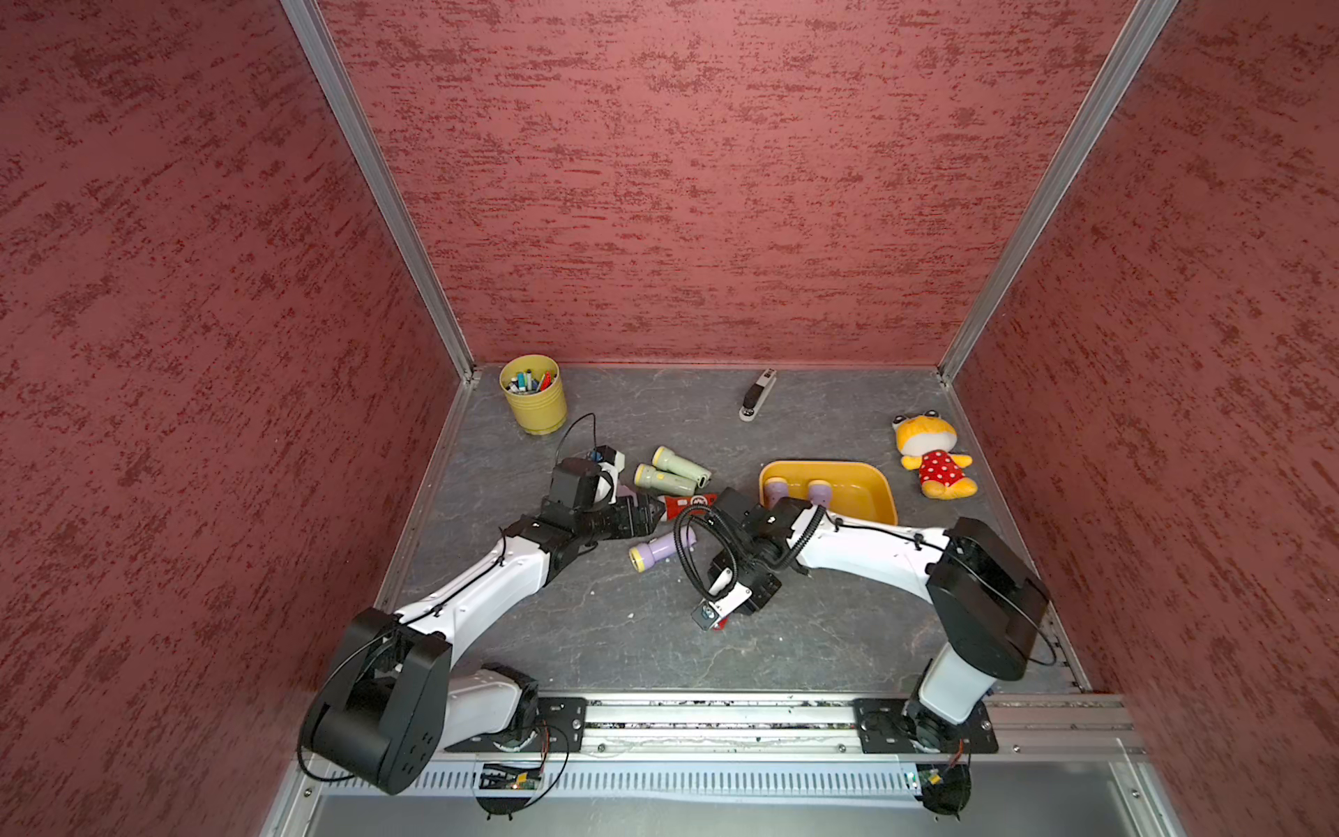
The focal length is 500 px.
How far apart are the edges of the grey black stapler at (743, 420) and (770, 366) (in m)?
0.143
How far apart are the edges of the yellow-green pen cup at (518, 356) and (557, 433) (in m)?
0.177
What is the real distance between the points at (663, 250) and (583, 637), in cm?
73.0
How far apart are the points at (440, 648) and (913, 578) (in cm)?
43.9
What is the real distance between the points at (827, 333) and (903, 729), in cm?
79.1
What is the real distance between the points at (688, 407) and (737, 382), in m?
0.140
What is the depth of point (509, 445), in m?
1.083
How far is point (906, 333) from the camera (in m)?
1.189
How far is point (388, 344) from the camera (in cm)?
95.3
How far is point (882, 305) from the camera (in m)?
1.122
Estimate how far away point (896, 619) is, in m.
0.865
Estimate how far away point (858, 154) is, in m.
0.870
